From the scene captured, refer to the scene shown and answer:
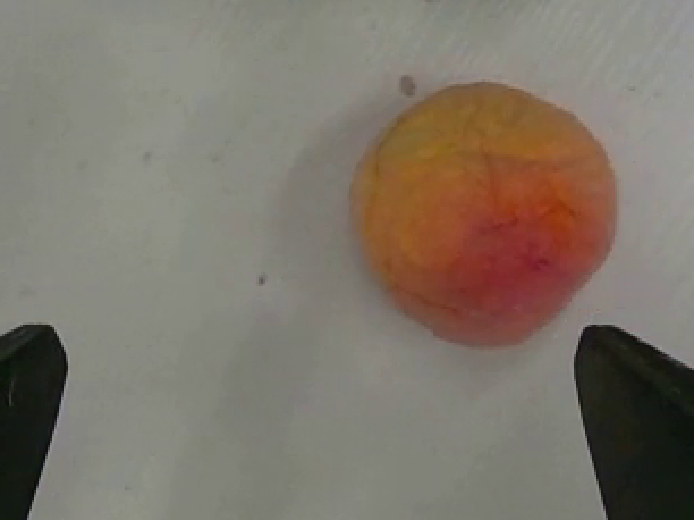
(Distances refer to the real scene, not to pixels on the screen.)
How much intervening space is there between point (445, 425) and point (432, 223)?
92 mm

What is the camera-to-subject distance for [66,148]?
0.848 ft

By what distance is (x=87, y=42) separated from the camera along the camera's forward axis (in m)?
0.251

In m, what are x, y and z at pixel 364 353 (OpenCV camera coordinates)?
(0.005, 0.027, 0.262)

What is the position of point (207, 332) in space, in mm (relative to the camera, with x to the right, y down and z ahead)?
(-42, 22, 265)

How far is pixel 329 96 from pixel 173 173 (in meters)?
0.051

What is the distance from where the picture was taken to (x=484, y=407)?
0.262 metres

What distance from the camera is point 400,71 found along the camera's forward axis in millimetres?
245

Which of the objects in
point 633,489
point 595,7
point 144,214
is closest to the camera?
point 633,489

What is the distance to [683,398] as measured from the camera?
0.106 meters

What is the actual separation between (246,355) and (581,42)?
0.131m

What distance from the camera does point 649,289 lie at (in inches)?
9.85

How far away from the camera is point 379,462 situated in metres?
0.268

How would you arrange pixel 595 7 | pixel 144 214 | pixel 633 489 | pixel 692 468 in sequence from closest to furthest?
1. pixel 692 468
2. pixel 633 489
3. pixel 595 7
4. pixel 144 214

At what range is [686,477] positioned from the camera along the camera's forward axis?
0.103 m

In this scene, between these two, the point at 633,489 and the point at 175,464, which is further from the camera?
the point at 175,464

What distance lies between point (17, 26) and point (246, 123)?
0.072 meters

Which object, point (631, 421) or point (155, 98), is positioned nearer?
point (631, 421)

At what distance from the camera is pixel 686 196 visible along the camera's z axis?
0.801 feet

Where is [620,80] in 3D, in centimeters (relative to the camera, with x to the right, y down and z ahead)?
(7.4, -4.9, 24.0)

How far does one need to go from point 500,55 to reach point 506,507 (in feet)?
0.436

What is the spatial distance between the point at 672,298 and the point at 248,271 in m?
0.122

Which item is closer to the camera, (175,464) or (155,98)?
(155,98)
